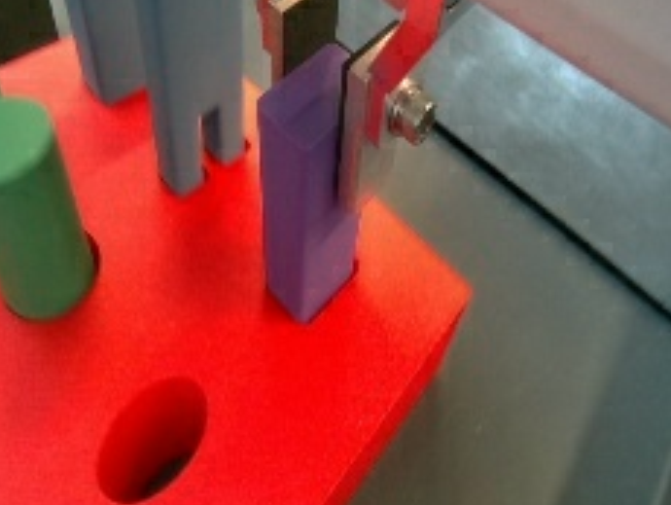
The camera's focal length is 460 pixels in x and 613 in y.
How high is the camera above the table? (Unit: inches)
roughly 7.6 inches

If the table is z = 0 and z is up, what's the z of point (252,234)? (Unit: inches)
roughly 1.9 inches

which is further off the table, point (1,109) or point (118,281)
point (1,109)

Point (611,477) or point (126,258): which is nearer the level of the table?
point (611,477)

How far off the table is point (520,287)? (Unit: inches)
roughly 0.0 inches

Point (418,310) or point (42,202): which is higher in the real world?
point (42,202)

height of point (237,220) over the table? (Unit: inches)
roughly 1.9 inches

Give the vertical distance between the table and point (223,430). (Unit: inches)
roughly 1.9 inches

